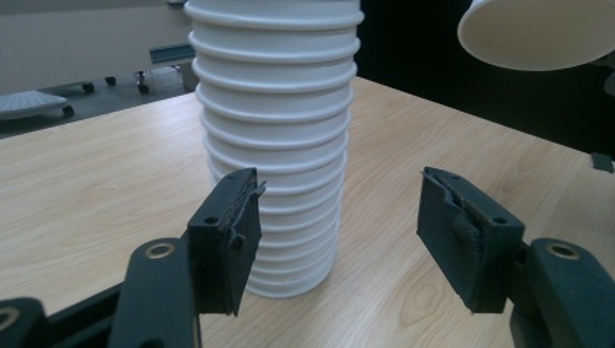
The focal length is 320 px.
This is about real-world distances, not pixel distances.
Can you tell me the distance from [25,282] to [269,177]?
0.681 ft

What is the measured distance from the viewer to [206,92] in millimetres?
153

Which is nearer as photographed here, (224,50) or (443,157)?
(224,50)

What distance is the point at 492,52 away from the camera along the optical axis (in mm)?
219

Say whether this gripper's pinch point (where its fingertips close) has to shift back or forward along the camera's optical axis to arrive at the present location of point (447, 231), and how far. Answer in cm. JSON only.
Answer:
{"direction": "back", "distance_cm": 2.6}

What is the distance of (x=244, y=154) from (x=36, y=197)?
10.48 inches

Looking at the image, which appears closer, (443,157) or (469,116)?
(443,157)

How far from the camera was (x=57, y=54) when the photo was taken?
3.809ft

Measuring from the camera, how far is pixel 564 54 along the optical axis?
0.663ft

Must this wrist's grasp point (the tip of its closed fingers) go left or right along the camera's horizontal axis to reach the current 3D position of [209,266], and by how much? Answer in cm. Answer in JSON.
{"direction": "left", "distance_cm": 3.3}

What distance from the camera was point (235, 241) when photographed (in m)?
0.076

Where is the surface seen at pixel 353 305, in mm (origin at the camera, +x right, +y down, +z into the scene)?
(33, 93, 221)

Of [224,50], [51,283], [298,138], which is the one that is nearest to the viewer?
[224,50]

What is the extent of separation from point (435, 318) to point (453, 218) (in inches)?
6.61

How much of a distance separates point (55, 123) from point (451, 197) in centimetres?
195.7

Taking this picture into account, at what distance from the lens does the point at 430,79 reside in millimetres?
891

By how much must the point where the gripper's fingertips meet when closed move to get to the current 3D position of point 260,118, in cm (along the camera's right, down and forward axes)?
(-3.2, -3.2, 3.1)

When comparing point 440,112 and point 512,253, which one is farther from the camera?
point 440,112

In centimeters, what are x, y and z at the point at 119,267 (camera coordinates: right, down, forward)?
(-14.2, 7.2, 23.8)

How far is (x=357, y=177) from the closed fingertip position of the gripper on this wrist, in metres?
0.239

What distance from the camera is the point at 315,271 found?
0.725ft

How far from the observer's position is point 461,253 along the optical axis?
0.079 m

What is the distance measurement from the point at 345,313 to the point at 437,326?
0.062m

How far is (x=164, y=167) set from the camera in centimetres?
34.6

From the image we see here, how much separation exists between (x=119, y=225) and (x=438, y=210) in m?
0.273

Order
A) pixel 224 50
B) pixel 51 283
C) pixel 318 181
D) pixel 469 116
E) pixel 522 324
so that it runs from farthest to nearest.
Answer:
pixel 469 116 → pixel 51 283 → pixel 318 181 → pixel 224 50 → pixel 522 324

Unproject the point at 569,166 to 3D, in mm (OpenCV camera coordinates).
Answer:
(329, -9, 389)
